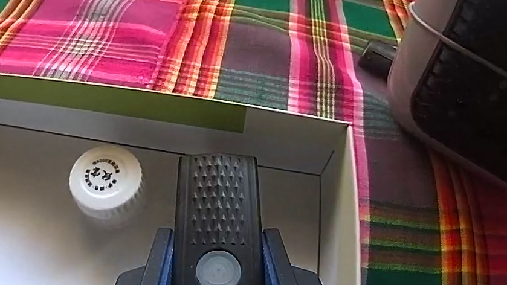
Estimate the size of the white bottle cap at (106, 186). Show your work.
Physical span ≈ 2.8 cm
Endpoints: (104, 145), (108, 223)
Span in the image = √((108 - 104)² + (223 - 145)²) = 78 px
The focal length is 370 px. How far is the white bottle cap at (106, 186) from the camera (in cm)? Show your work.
Distance = focal length · physical span / span in the image = 370 · 2.8 / 78 = 13.3 cm
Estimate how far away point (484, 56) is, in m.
0.113
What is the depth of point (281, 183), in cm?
14.8
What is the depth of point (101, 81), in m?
0.181
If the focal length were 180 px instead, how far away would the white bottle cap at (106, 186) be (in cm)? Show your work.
Distance = focal length · physical span / span in the image = 180 · 2.8 / 78 = 6.5 cm
